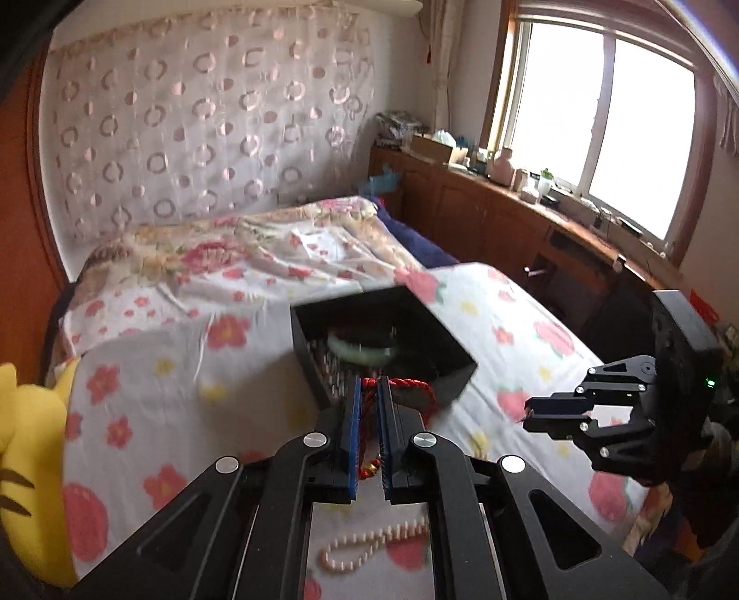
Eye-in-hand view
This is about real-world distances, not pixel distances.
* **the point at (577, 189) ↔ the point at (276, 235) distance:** 1.70 metres.
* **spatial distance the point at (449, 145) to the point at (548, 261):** 0.92 metres.
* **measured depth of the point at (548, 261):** 1.17 metres.
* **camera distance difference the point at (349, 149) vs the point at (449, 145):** 0.42 metres.
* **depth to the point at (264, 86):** 1.29 metres.
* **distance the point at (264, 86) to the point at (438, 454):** 2.04 metres.
